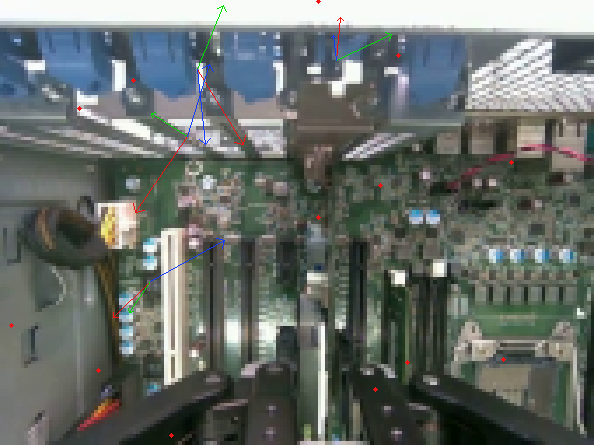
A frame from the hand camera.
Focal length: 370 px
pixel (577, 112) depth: 16.9 cm
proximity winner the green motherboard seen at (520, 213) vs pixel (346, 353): pixel (346, 353)
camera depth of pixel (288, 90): 9.3 cm
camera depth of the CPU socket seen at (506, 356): 21.3 cm
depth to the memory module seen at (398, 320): 19.0 cm
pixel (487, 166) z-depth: 20.3 cm
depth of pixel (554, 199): 20.7 cm
